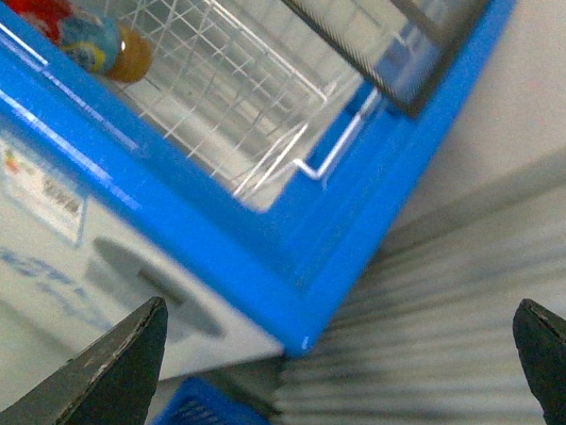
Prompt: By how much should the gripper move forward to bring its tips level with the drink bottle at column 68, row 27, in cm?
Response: 31.4 cm along the approach axis.

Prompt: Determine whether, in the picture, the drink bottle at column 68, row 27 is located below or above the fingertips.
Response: The drink bottle at column 68, row 27 appears above the fingertips in the picture.

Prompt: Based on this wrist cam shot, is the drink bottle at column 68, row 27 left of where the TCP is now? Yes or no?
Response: yes

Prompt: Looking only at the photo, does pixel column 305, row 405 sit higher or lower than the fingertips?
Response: Pixel column 305, row 405 is lower in the photo.

